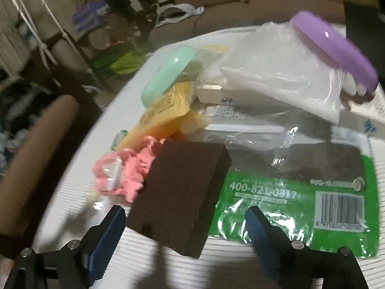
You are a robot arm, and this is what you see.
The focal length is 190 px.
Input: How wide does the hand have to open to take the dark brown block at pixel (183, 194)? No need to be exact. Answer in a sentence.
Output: The dark brown block at pixel (183, 194) measures 7 cm across.
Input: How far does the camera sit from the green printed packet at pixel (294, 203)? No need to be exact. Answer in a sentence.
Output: Relative to the camera, the green printed packet at pixel (294, 203) sits at a depth of 13 cm.
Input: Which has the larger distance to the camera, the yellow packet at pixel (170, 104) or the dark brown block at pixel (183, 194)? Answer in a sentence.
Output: Of the yellow packet at pixel (170, 104) and the dark brown block at pixel (183, 194), the one sitting further away is the yellow packet.
